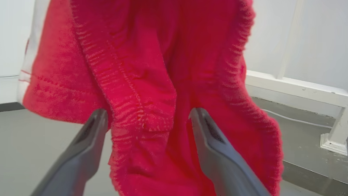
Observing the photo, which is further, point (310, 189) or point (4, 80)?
point (4, 80)

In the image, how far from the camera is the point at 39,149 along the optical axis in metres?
0.721

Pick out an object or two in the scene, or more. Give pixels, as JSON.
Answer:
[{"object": "red garment", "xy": [145, 72]}]

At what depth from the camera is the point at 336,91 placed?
66.5cm

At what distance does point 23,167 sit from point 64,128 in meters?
0.213

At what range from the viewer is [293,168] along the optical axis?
668 millimetres

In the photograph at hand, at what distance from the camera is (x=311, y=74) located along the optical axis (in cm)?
89.5

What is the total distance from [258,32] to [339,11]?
0.256 metres

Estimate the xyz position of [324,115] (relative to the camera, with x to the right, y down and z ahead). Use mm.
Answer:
(572, 65, 887)

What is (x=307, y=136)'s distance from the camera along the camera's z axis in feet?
2.520

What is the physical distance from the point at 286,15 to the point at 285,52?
0.256m

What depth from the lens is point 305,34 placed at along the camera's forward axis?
33.34 inches

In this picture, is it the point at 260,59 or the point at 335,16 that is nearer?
the point at 335,16

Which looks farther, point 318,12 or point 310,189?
point 318,12

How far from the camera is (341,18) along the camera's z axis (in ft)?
2.549

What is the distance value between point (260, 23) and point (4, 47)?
110.4cm

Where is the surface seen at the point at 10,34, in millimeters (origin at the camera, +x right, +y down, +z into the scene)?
(-718, -283, 834)

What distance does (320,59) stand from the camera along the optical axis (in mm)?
858
